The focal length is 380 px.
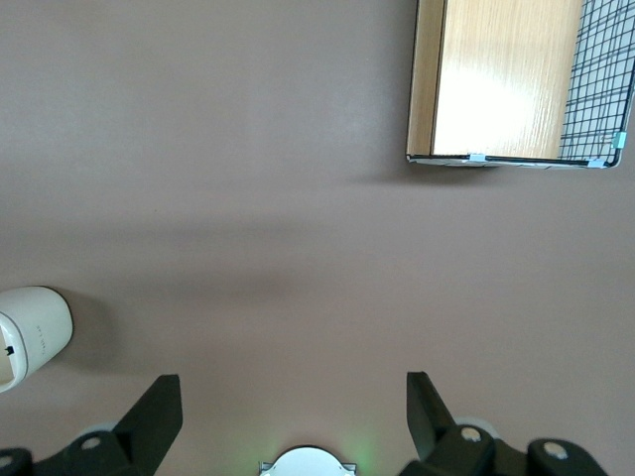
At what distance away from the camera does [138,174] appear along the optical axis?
0.62 m

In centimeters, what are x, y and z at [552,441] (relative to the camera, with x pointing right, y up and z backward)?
(5.6, -4.9, -9.2)

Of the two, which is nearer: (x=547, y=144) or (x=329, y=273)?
(x=547, y=144)

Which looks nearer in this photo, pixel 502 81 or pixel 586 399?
pixel 502 81

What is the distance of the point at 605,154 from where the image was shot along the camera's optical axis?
0.39 metres

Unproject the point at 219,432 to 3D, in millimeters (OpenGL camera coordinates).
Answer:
(-192, -364, -711)

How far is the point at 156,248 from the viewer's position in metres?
0.65

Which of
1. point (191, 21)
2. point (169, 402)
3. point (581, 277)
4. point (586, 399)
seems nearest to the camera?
point (169, 402)

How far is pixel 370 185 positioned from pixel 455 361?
0.35m

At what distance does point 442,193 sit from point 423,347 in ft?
0.90

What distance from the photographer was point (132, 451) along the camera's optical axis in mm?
104

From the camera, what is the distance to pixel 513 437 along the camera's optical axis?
71.7 cm

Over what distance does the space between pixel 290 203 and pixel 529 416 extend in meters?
0.59

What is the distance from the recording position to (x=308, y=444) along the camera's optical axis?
717mm

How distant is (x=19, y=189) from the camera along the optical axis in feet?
2.05

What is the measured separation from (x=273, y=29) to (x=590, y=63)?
42.6 cm

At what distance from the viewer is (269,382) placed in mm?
693

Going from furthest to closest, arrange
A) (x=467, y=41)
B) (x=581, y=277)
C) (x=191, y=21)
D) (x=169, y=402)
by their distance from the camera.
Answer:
(x=581, y=277), (x=191, y=21), (x=467, y=41), (x=169, y=402)

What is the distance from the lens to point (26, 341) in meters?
0.55

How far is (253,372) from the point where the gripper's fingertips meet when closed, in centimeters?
57.7

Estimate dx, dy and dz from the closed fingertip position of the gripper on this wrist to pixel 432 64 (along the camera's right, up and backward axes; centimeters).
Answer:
(15.3, 27.9, -33.9)

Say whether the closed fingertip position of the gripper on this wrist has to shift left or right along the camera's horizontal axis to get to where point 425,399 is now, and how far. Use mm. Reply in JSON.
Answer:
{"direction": "right", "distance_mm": 41}

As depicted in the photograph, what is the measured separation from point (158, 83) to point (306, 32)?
245 mm

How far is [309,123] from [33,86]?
0.44m

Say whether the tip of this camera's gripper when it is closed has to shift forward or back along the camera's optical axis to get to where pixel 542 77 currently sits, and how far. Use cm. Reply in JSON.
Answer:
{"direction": "forward", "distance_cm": 29.3}

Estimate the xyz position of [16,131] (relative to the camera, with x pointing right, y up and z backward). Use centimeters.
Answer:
(-49.1, 17.3, -60.9)

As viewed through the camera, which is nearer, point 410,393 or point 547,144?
point 410,393
